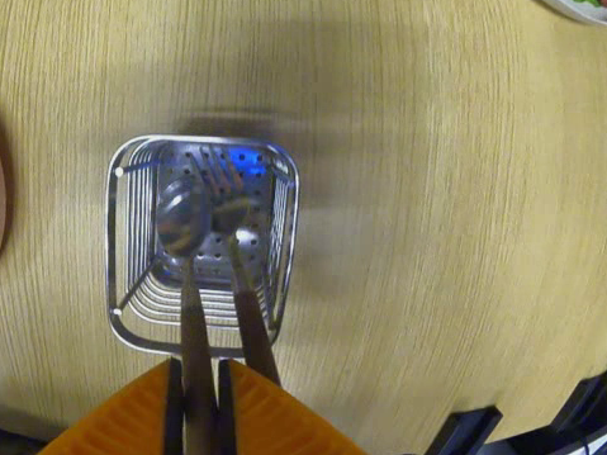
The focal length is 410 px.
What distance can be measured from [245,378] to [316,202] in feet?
0.507

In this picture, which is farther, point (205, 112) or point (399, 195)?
point (399, 195)

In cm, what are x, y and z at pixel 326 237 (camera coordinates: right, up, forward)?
(1.5, -0.8, 26.7)

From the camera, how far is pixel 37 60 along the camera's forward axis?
21.3 centimetres

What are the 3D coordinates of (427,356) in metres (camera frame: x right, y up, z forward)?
(0.102, -0.114, 0.303)

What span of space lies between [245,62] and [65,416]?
1.192 ft

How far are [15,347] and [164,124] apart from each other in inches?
9.55

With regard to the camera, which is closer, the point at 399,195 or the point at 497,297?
the point at 399,195

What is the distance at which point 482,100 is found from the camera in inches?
10.04

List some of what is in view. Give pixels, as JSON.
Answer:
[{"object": "fork", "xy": [251, 314]}, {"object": "wire cutlery holder", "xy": [128, 285]}, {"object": "spoon", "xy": [183, 221]}]

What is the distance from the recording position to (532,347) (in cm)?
31.8

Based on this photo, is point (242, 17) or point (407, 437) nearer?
point (242, 17)

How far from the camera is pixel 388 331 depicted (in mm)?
291

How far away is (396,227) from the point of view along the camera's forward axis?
0.270 m

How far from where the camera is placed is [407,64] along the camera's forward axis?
244 mm

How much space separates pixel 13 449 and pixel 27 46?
1.425 ft

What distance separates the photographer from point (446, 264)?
282 mm

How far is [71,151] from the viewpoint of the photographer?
233 millimetres
